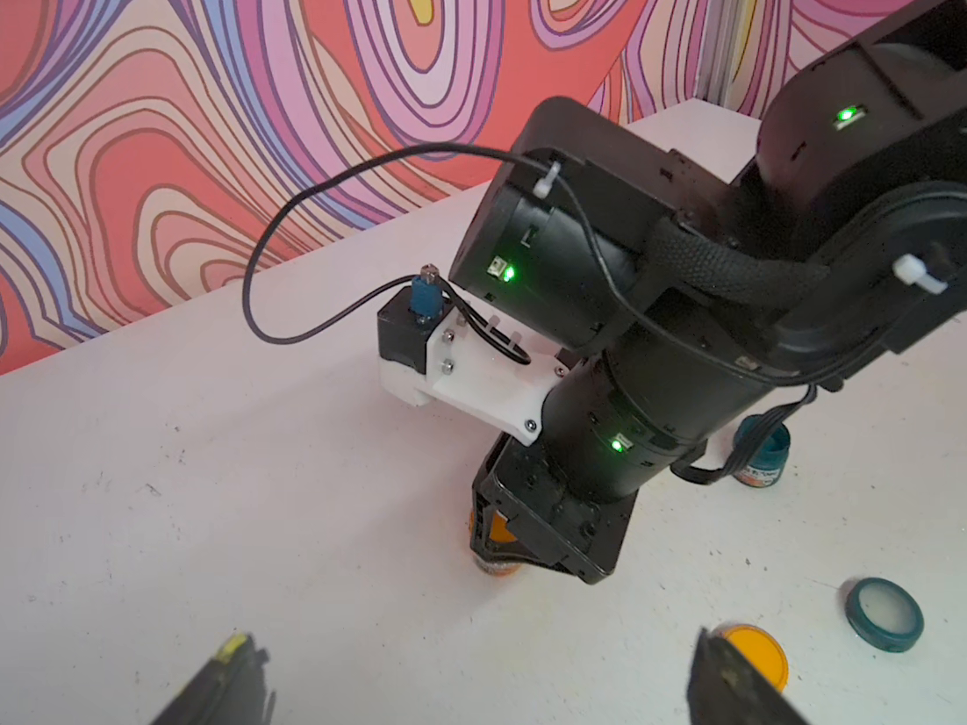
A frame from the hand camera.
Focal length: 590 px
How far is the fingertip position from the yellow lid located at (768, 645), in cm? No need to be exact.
The fingertips are 28 cm from the yellow lid located at (768, 645).
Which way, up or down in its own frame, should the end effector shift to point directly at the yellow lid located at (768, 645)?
To aim directly at the yellow lid located at (768, 645), the end effector must shift, in its own frame, down.
